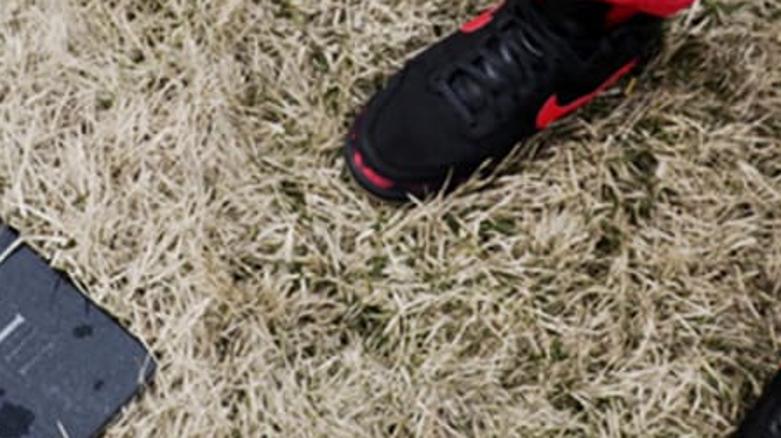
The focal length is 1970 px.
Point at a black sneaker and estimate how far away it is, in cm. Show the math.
Location: (494, 87)
Endpoints: (348, 171), (653, 16)
Size in pixels = sqrt((653 - 348)^2 + (171 - 16)^2) = 342 px
Actual size: about 29.6 cm
Distance from the camera = focal length * actual size / size in pixels = 1970 * 29.6 / 342 = 170.5 cm
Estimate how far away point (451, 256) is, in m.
1.69
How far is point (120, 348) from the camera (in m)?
1.64
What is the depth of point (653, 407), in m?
1.63
